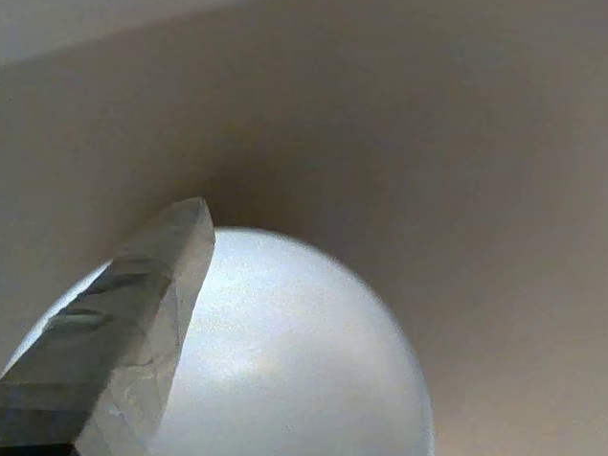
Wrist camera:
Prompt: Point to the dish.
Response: <294, 412>

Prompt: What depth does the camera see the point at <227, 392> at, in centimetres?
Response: Approximately 20.4 cm.

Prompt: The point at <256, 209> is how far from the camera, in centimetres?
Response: It's about 23.5 cm away.

